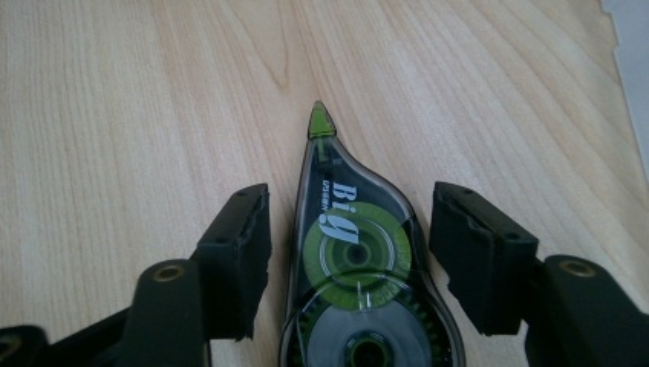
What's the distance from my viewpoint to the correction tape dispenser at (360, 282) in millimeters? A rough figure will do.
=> 91 millimetres
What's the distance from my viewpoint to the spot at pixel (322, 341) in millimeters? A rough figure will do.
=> 88 millimetres
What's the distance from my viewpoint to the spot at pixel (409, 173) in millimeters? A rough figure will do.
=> 115 millimetres
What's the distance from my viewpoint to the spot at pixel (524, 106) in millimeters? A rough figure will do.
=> 121 millimetres
